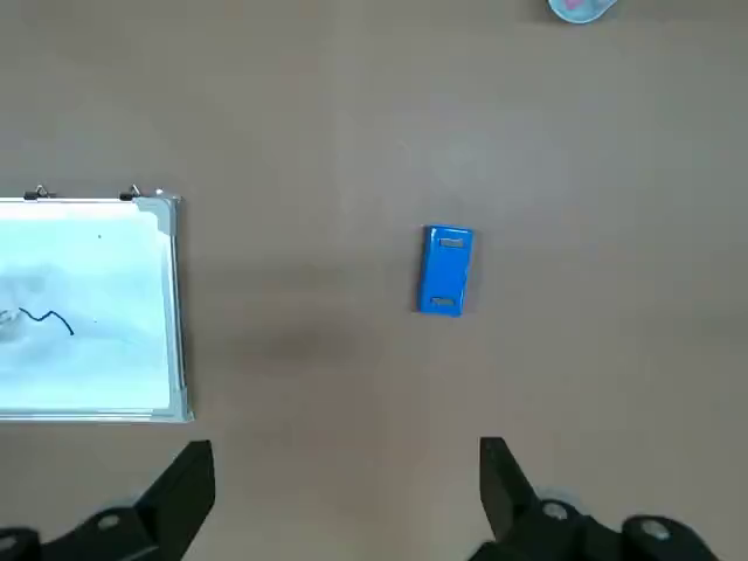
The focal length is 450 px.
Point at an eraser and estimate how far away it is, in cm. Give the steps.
Pixel: (447, 271)
Endpoints: (439, 314), (450, 226)
Apparent size = sqrt((450 - 439)^2 + (314 - 226)^2) = 89 px
Real size ≈ 10.9 cm
Distance from the camera = focal length * real size / apparent size = 450 * 10.9 / 89 = 55.1 cm
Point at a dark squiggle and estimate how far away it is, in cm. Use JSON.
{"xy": [44, 317], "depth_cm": 58.5}
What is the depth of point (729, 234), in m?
0.574
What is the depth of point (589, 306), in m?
0.590
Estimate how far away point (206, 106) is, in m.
0.552
